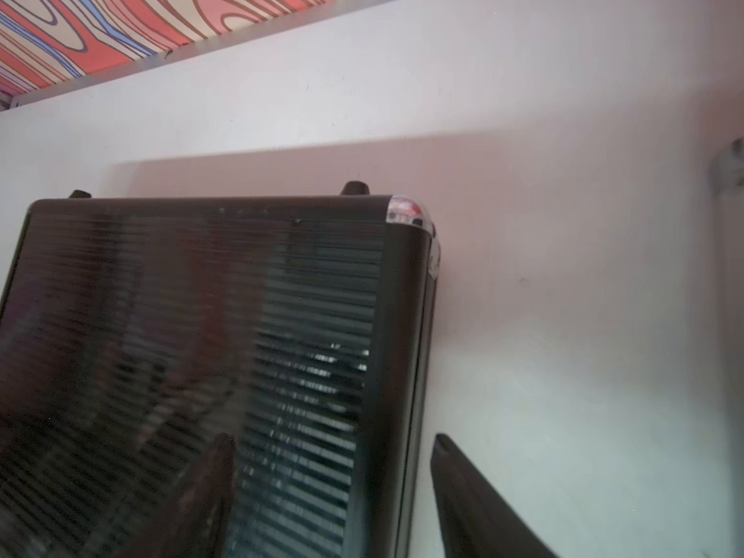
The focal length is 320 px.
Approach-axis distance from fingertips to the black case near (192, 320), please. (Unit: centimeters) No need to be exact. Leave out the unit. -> 7
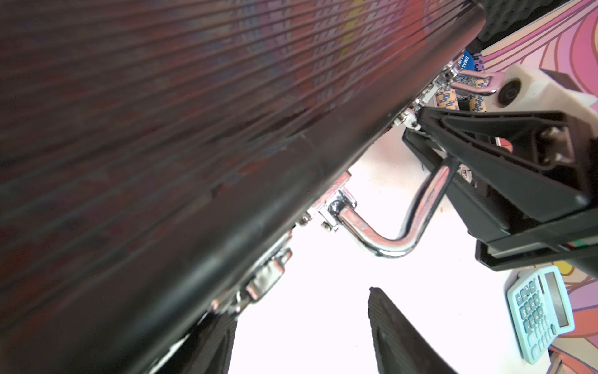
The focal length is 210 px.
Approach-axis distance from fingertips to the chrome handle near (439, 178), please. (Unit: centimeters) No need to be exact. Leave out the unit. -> 4
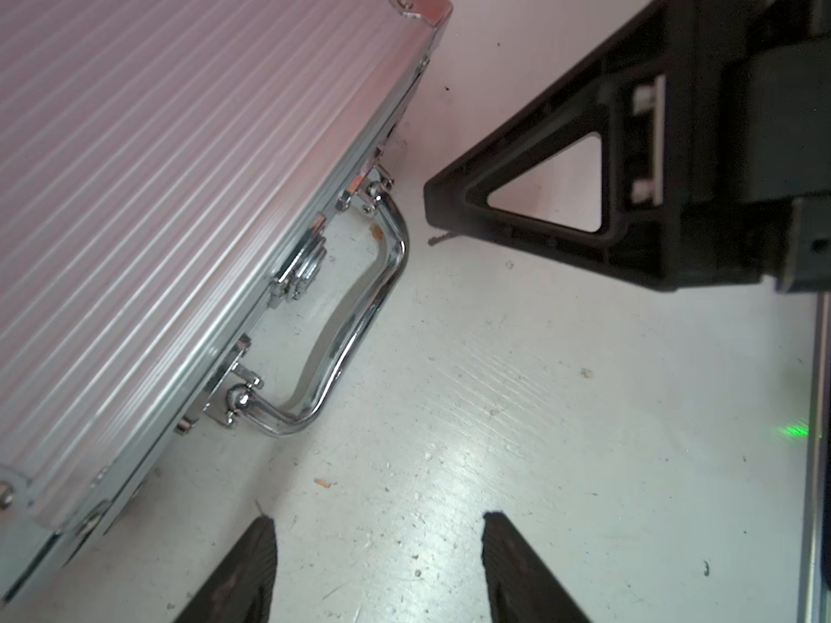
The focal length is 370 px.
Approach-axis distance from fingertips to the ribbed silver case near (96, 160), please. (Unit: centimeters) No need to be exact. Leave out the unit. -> 4
